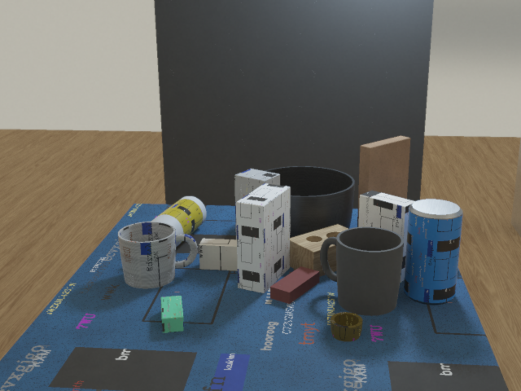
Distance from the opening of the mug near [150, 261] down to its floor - 63 millimeters
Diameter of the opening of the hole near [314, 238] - 23 millimeters
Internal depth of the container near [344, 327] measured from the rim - 14 millimeters
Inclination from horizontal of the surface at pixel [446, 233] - 90°
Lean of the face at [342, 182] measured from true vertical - 1°
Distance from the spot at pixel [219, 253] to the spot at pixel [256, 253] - 92 millimeters
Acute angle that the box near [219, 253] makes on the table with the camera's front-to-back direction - 82°
